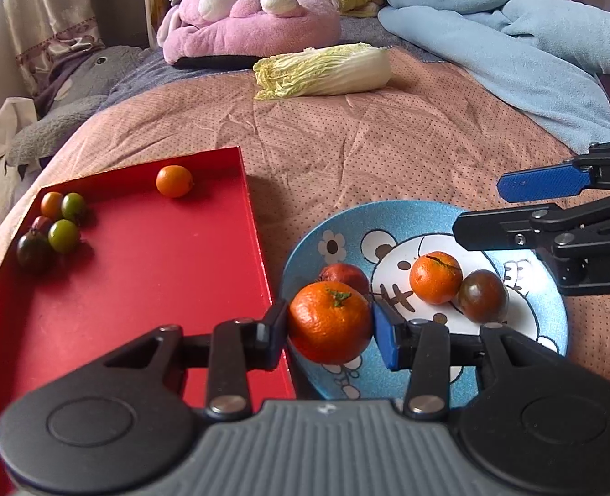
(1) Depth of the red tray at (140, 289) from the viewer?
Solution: Its depth is about 23.9 centimeters.
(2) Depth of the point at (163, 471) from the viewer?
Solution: Its depth is about 4.3 centimeters.
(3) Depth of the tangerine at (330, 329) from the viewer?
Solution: Its depth is about 13.6 centimeters.
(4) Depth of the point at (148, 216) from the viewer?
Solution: Its depth is about 29.6 centimeters.
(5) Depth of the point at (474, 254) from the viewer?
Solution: Its depth is about 25.7 centimeters.
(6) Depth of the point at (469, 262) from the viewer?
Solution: Its depth is about 25.4 centimeters.
